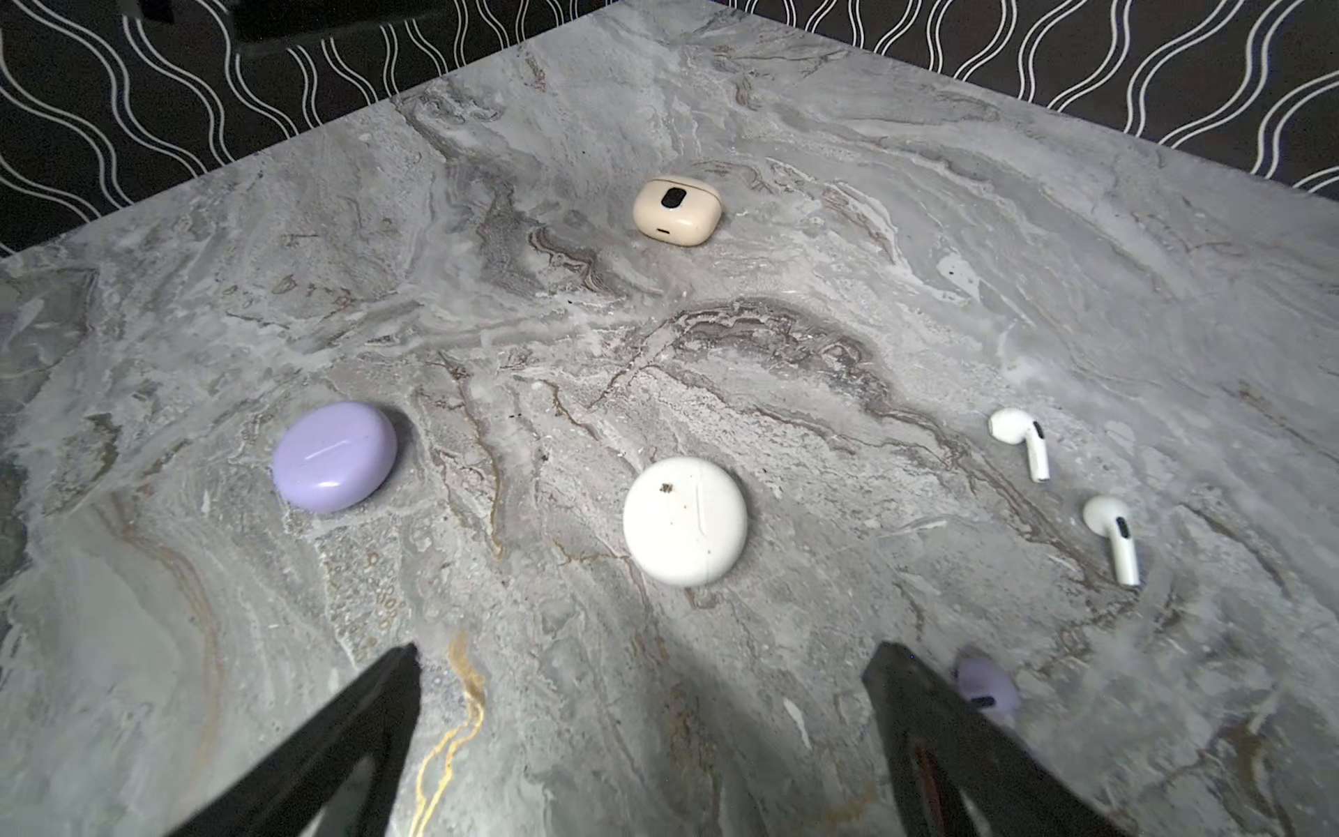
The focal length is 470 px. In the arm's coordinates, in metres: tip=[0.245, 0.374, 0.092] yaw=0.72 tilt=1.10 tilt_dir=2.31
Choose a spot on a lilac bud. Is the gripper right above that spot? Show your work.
Lilac bud: at (985, 684)
Spot straight below the gripper: (648, 714)
Gap right in the image ≈ 0.112 m
Gap up in the image ≈ 0.005 m
Image right, in the arm's axes = (cos(yaw), sin(yaw)) = (cos(0.72), sin(0.72)) = (0.752, 0.659)
Image up, in the arm's axes = (-sin(yaw), cos(yaw)) = (-0.659, 0.752)
Move = gap right · image right + gap up · image up = 0.112 · (0.752, 0.659) + 0.005 · (-0.659, 0.752) = (0.081, 0.078) m
Goal = tip + move = (0.245, 0.374) + (0.081, 0.078) = (0.326, 0.452) m
Distance to move = √(0.081² + 0.078²) = 0.112 m
Lined up (within 0.02 m)? 0.112 ≥ 0.02, so no
